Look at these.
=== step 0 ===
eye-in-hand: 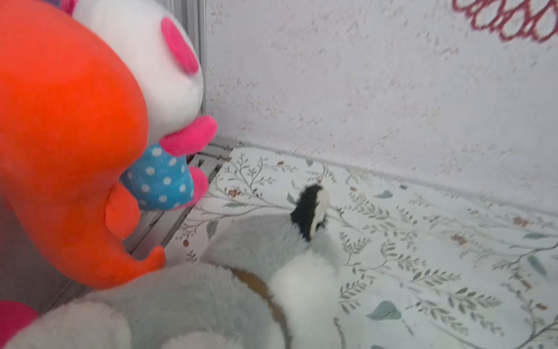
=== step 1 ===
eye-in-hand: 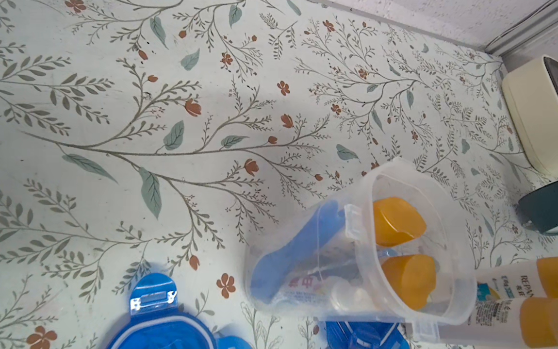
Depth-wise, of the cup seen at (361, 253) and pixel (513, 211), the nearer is the cup seen at (361, 253).
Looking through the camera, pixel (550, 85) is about 628 mm away.
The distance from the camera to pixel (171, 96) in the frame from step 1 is 280 mm.
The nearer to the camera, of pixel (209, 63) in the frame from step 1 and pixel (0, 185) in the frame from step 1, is pixel (0, 185) in the frame from step 1.
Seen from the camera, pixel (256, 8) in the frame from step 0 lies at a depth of 396 mm.
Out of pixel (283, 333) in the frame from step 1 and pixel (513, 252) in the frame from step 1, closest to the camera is pixel (283, 333) in the frame from step 1.
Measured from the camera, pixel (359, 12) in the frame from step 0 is 378 mm away.
